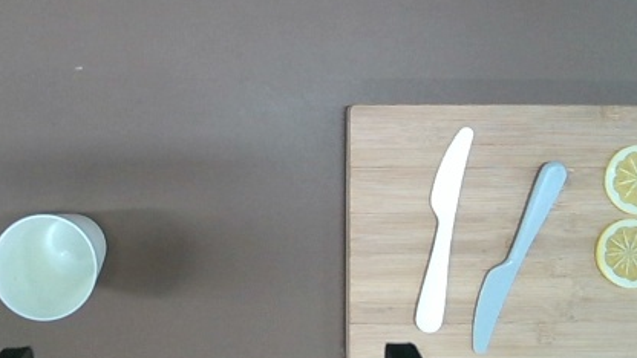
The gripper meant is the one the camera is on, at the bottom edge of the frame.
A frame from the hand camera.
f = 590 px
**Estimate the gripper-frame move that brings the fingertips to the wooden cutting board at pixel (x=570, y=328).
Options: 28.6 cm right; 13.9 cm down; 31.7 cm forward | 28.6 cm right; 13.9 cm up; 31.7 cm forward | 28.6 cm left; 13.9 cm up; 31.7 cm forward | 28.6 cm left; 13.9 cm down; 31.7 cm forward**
28.6 cm right; 13.9 cm down; 31.7 cm forward

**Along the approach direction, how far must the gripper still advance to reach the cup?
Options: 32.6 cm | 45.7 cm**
32.6 cm

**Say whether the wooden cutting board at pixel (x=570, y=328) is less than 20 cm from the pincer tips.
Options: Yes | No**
No

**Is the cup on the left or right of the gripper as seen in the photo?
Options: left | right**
left

